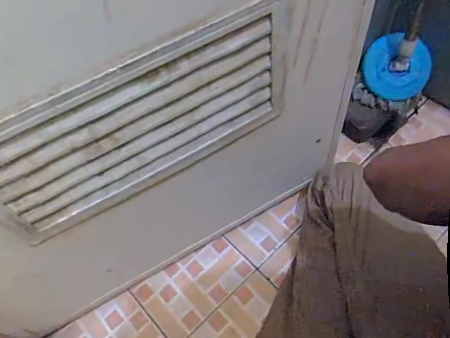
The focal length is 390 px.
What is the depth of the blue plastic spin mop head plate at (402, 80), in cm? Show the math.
Edge pixels: (361, 66), (432, 66)
Real span ≈ 14.9 cm
Span in the image = 432 - 361 = 71 px
Distance from the camera = focal length · real span / span in the image = 390 · 14.9 / 71 = 81.8 cm
